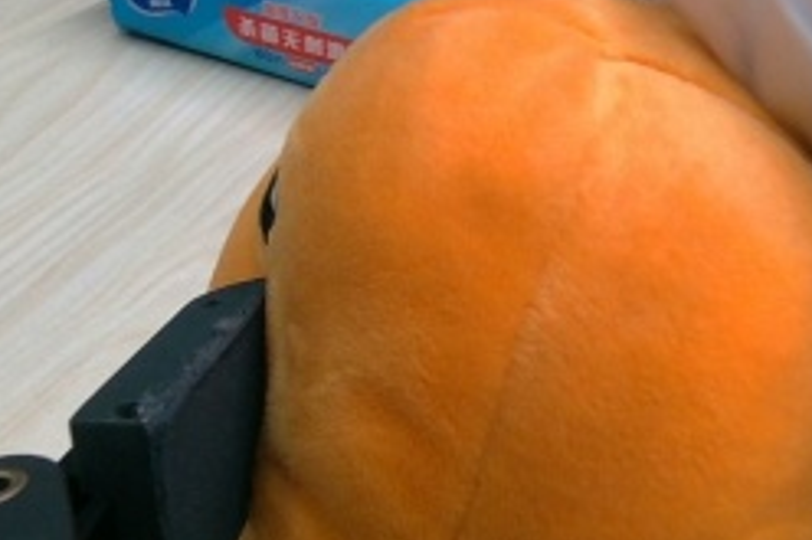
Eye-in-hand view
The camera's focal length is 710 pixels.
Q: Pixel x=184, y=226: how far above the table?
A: It's 0.0 centimetres up.
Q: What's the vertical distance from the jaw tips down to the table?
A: The drop is 8.1 centimetres.
